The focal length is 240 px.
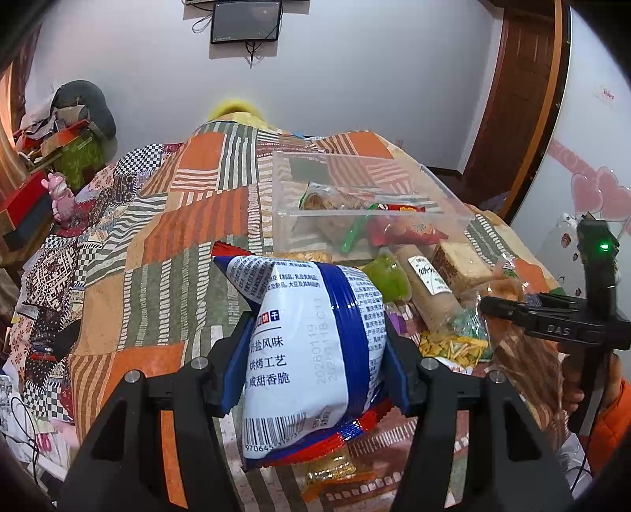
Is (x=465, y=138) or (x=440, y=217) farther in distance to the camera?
(x=465, y=138)

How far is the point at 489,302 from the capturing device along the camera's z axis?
185 mm

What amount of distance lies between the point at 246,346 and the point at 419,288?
0.596 ft

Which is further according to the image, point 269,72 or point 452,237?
point 269,72

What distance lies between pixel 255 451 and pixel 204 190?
0.556m

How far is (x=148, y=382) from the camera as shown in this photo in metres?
0.061

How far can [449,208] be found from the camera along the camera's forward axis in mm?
309

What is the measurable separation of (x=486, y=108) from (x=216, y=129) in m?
2.247

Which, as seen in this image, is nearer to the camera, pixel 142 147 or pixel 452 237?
pixel 452 237

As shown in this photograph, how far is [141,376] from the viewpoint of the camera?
58 millimetres

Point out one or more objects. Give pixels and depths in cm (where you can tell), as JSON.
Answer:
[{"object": "red chip bag", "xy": [406, 232], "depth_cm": 26.9}, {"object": "yellow-stick bag", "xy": [454, 349], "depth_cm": 17.0}, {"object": "clear plastic box", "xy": [355, 215]}]

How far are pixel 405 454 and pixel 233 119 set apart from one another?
931 millimetres

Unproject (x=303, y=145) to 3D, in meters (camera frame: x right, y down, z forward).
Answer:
(-0.041, -0.364, 0.746)

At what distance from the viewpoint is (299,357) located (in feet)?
0.246

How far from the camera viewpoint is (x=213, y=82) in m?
1.087

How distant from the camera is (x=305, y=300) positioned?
0.085 meters

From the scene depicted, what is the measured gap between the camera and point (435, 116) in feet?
5.274

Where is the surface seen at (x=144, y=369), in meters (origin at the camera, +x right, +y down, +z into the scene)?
(-0.177, 0.118, 0.184)
